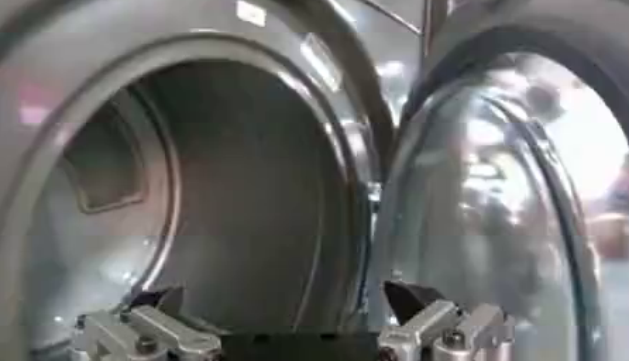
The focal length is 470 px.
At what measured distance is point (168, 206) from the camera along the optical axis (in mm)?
1103

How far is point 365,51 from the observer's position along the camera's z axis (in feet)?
1.806

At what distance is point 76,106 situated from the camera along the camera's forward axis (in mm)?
331

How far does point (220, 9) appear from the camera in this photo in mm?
411

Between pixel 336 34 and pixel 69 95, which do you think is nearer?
pixel 69 95

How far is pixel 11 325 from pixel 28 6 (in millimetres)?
223

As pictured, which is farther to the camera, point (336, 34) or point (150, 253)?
point (150, 253)

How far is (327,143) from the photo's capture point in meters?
0.574

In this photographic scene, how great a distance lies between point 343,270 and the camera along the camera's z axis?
0.654 meters

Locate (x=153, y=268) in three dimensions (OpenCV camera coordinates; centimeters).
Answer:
(-38.7, 21.0, 107.7)

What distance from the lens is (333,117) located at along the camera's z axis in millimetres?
555

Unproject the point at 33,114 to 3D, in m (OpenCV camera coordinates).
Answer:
(-0.197, -0.046, 0.306)

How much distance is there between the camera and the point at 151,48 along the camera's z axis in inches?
14.45

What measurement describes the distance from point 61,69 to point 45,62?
1.2 centimetres

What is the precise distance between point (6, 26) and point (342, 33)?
0.337 meters

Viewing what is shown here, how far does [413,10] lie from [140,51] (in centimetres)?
39.6

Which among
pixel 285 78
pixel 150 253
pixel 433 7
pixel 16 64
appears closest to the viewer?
pixel 16 64

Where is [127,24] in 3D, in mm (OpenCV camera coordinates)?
(-144, -120, 345)

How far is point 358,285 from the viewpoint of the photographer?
0.623 m

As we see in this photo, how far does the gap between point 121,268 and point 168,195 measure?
0.204 meters

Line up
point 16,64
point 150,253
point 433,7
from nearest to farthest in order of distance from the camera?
point 16,64 → point 433,7 → point 150,253

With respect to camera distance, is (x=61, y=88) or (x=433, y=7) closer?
(x=61, y=88)

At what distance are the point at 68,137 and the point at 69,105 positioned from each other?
24 millimetres
